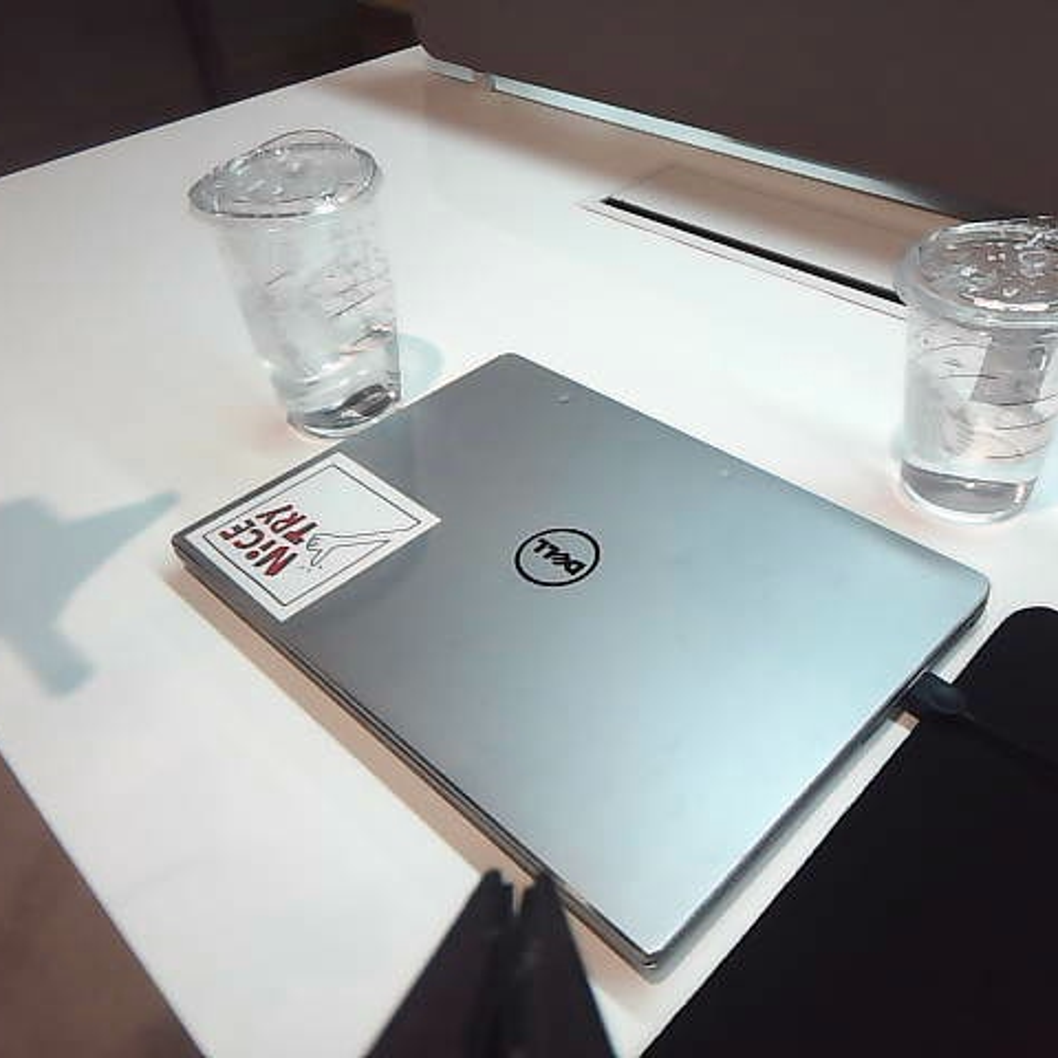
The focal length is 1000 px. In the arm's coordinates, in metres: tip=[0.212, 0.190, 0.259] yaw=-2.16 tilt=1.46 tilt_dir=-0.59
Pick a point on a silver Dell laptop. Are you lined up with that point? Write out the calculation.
Silver Dell laptop: at (627, 640)
Going straight down, the gripper lands: below the image
Gap right in the image ≈ 0.002 m
Gap up in the image ≈ 0.255 m
Image right, in the arm's axes = (cos(yaw), sin(yaw)) = (cos(-2.16), sin(-2.16)) = (-0.556, -0.831)
Image up, in the arm's axes = (-sin(yaw), cos(yaw)) = (0.831, -0.556)
Move = gap right · image right + gap up · image up = 0.002 · (-0.556, -0.831) + 0.255 · (0.831, -0.556) = (0.211, -0.143) m
Goal = tip + move = (0.212, 0.190) + (0.211, -0.143) = (0.423, 0.047) m
Distance to move = √(0.211² + (-0.143)²) = 0.255 m
Lined up (within 0.02 m)? 0.255 ≥ 0.02, so no
